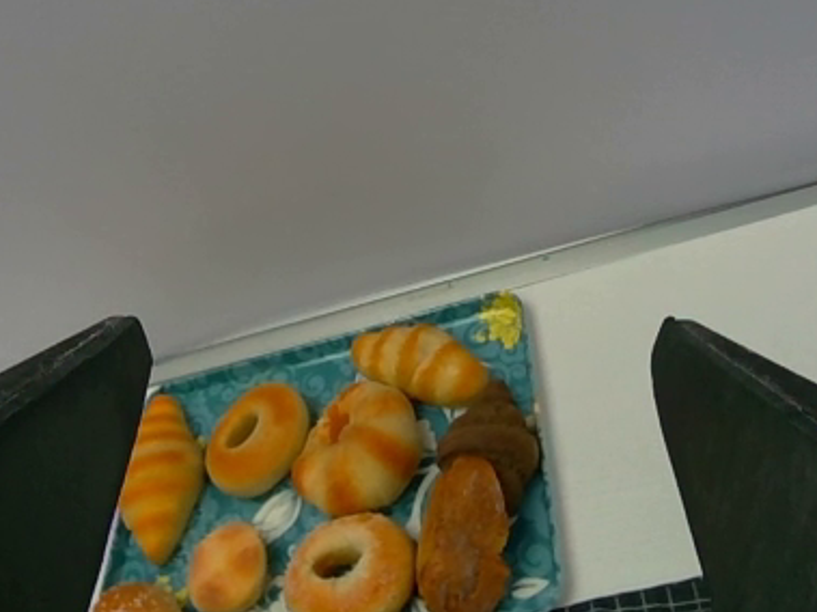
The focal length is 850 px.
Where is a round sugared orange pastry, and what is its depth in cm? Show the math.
Location: (225, 580)
Opposite edges: (188, 568), (266, 568)
Apparent span = 266 - 188 = 78 px
Actual span ≈ 6.0 cm
Depth = focal length · actual span / apparent span = 850 · 6.0 / 78 = 65.4 cm
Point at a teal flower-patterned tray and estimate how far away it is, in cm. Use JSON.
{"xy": [490, 326], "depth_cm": 70.3}
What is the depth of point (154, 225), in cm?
72.2
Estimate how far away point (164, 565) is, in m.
0.686
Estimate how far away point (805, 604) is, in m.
0.089
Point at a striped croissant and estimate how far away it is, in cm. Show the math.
Location: (164, 479)
Opposite edges: (145, 555), (181, 411)
Apparent span = √((181 - 145)² + (555 - 411)²) = 148 px
Actual span ≈ 12.6 cm
Depth = focal length · actual span / apparent span = 850 · 12.6 / 148 = 72.4 cm
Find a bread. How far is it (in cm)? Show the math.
Location: (361, 457)
Opposite edges: (324, 509), (400, 394)
Apparent span = √((400 - 324)² + (509 - 394)²) = 138 px
Actual span ≈ 10.2 cm
Depth = focal length · actual span / apparent span = 850 · 10.2 / 138 = 62.8 cm
